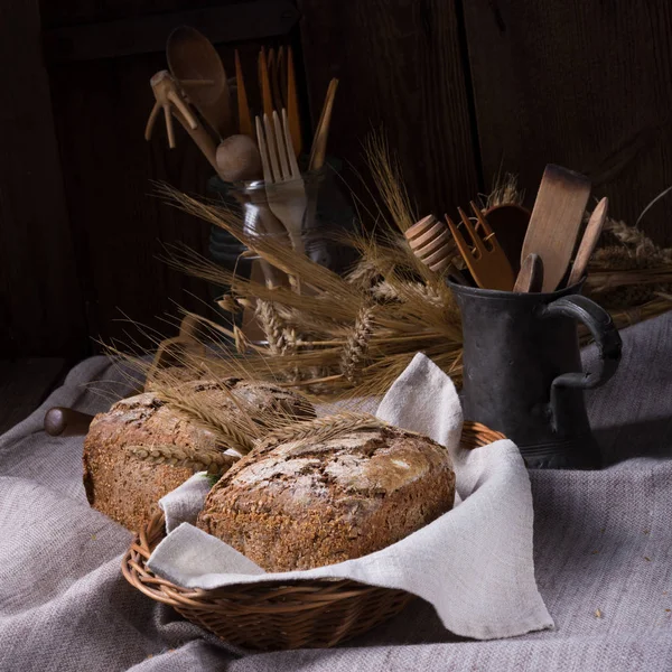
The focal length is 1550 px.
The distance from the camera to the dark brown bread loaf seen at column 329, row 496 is 3.7 ft.
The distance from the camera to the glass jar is 5.1 ft.
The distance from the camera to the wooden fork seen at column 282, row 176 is 5.0 ft.
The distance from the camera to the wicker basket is 3.6 ft.
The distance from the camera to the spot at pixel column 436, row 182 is 5.8 ft.
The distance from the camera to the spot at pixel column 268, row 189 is 5.0 ft.
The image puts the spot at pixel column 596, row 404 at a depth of 4.8 ft.
